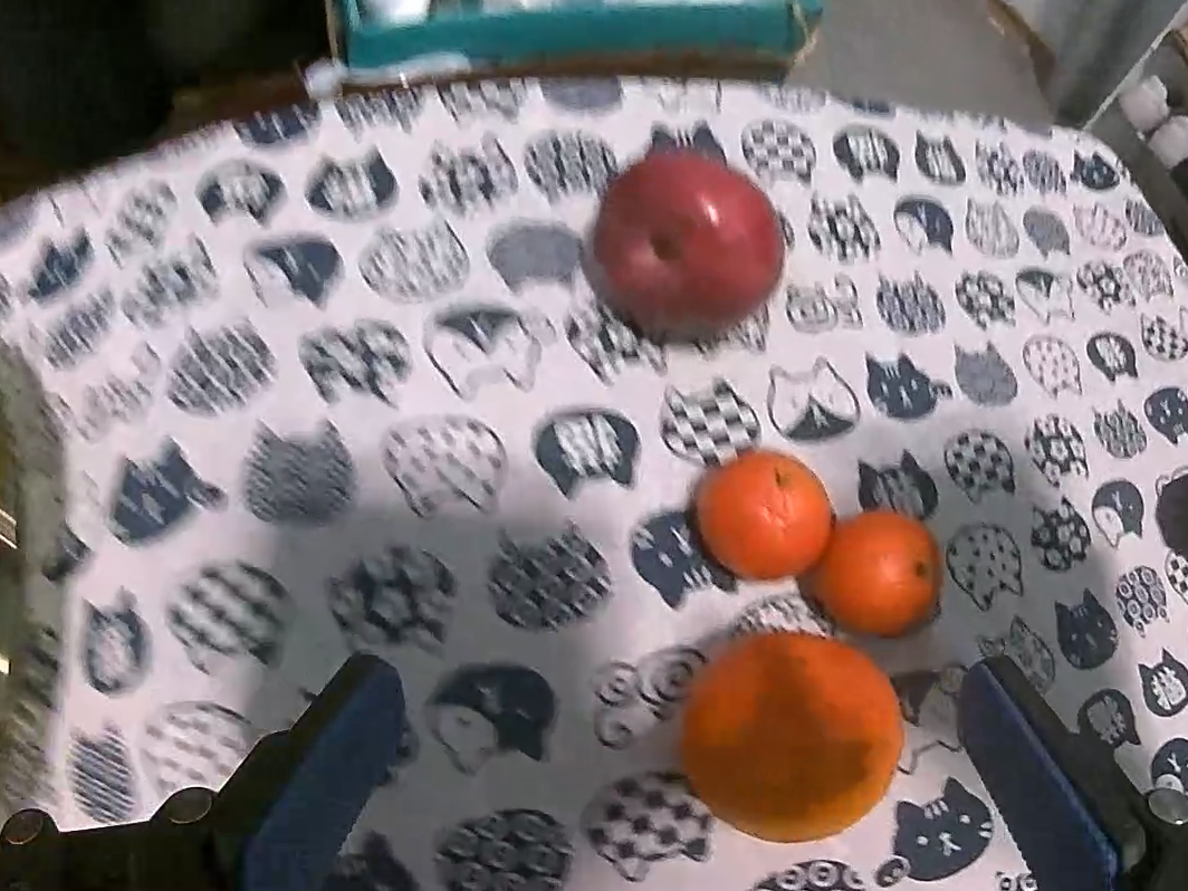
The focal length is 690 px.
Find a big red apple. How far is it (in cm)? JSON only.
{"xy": [684, 246], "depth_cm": 22.8}
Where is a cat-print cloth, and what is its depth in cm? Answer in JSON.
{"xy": [350, 402], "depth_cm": 21.9}
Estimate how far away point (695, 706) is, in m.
0.188
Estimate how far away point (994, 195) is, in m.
0.356
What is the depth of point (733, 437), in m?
0.268
